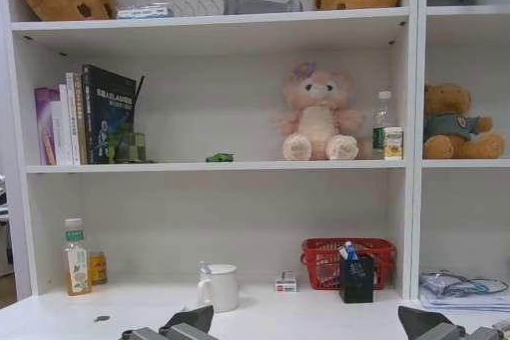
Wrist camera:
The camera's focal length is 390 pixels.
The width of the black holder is three inches.
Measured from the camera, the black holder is thirty-seven inches away.
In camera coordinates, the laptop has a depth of thirty-two inches.
